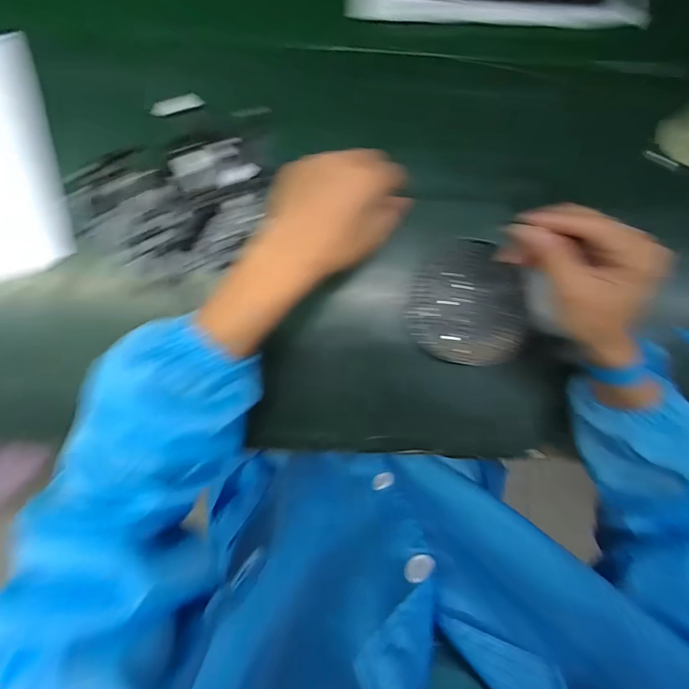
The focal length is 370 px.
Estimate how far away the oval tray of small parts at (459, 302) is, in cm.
34.6
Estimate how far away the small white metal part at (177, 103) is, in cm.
34.3
